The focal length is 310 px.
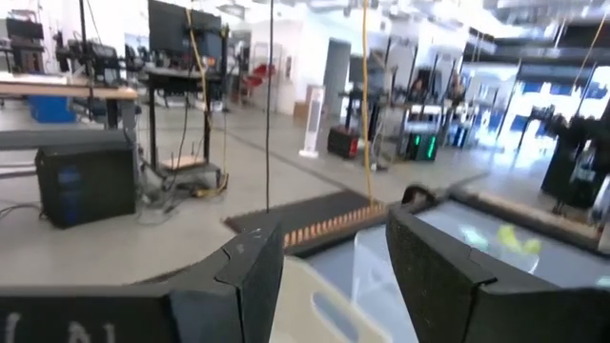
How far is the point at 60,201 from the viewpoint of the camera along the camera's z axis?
1863 mm

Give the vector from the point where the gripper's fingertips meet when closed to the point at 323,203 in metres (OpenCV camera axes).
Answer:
(0.134, 0.241, 2.670)

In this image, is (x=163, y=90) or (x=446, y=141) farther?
(x=446, y=141)

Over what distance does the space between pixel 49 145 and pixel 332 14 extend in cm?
493.2

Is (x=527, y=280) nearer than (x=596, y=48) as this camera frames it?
Yes

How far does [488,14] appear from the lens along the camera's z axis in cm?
493.2

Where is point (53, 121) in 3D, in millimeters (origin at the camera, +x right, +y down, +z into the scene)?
(-3070, -641, 3693)

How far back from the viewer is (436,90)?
17.594ft

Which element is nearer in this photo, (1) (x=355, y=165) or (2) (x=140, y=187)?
(2) (x=140, y=187)

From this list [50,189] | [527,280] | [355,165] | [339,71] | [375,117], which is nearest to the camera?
[527,280]

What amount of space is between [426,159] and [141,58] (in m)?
3.999

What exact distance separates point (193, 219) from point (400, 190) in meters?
2.181

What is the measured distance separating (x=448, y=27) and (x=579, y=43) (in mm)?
1888

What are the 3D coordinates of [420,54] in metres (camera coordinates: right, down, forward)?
(1.953, -2.065, 5.296)

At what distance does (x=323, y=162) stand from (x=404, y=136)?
1539mm

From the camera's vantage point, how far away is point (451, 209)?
27.60 inches

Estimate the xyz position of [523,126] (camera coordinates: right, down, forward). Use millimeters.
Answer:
(3609, -805, 5103)

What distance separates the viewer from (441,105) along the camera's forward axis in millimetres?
5387

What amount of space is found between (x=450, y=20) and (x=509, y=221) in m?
5.533

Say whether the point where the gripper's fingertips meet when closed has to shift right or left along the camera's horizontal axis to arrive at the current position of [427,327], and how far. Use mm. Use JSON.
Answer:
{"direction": "right", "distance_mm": 21}

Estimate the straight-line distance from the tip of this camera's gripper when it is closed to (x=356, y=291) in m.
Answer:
0.277

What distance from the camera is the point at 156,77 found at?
96.33 inches

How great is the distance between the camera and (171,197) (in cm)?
246.9

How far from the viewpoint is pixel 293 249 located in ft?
1.387

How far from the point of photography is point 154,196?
242.7cm

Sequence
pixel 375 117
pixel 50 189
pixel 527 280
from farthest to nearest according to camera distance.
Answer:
pixel 375 117 > pixel 50 189 > pixel 527 280

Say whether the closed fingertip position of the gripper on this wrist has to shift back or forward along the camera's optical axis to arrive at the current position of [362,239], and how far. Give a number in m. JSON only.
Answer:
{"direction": "forward", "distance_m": 0.262}
